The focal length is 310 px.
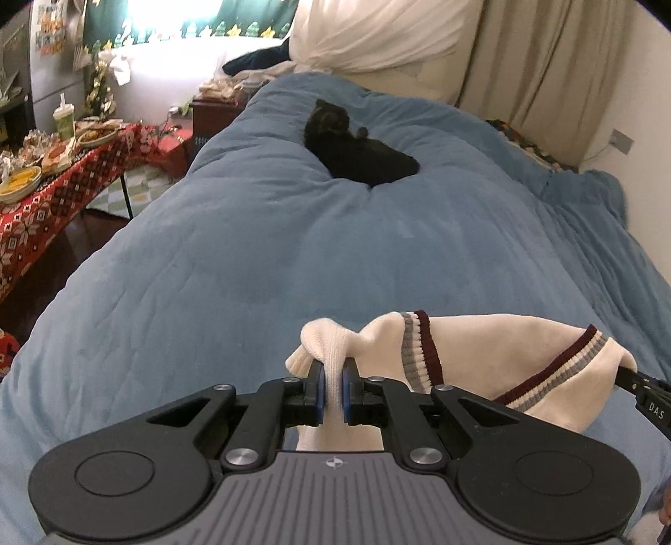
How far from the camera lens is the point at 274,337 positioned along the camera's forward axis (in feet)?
1.139

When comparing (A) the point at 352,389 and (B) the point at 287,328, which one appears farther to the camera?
(B) the point at 287,328

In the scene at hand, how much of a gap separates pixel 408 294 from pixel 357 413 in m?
0.341

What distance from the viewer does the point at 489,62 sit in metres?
0.988

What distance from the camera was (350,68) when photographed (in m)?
1.134

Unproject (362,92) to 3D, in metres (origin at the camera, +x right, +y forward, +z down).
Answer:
(0.079, 1.035, -0.787)

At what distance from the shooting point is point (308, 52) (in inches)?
42.92

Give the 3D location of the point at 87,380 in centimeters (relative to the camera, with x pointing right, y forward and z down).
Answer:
(-27.2, 23.7, 9.2)

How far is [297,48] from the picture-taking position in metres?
1.095

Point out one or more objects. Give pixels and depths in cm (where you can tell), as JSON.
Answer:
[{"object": "blue duvet", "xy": [294, 235], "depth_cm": 47.7}, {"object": "black cat", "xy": [357, 147], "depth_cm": 75.6}, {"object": "red patterned cloth", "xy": [55, 193]}, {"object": "cream knitted sweater", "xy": [495, 356]}]

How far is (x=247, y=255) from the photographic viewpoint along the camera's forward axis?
0.418 meters

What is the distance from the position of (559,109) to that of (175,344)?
5.622ft

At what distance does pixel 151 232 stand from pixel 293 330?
0.278m

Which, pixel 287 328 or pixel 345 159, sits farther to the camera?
pixel 345 159

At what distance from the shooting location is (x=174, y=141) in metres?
1.292

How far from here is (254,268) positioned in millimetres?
408

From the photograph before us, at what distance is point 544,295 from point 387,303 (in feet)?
0.867

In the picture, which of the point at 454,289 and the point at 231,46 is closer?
the point at 454,289
